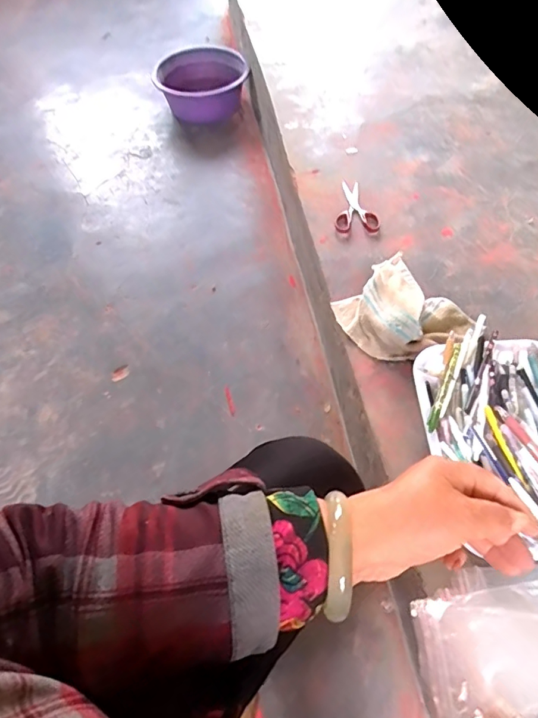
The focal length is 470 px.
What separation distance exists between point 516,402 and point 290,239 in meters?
0.70

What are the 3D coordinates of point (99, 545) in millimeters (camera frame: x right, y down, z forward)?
(-100, 110, 276)

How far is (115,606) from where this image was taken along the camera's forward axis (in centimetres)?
26.2

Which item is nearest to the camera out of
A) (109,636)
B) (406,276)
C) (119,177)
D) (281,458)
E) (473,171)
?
(109,636)

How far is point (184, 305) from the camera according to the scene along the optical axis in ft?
3.44

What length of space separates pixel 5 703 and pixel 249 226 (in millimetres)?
1081

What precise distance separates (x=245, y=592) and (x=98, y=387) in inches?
29.75

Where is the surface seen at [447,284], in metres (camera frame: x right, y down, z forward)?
(0.315, -0.131, 0.824)

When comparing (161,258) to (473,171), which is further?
(161,258)

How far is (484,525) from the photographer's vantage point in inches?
11.39

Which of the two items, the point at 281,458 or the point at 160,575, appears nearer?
the point at 160,575

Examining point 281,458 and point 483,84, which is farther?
point 483,84

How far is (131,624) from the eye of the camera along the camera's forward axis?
0.26 metres

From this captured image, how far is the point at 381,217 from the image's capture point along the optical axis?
0.92 metres

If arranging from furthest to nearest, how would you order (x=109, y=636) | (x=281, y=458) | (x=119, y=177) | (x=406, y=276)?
(x=119, y=177), (x=406, y=276), (x=281, y=458), (x=109, y=636)

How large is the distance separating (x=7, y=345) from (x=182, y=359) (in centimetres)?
38.2

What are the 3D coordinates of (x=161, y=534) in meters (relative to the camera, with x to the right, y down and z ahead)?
(-0.065, 0.106, 0.283)

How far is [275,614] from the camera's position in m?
0.27

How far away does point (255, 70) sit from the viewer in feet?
4.18

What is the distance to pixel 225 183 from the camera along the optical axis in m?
1.26

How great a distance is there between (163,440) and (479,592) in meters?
0.58

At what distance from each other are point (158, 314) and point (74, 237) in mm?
337

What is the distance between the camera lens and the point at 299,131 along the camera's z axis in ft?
3.52
